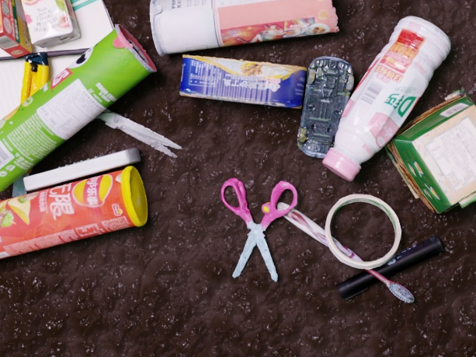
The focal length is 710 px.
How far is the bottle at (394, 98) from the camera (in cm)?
81.0
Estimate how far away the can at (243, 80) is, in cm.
83.8
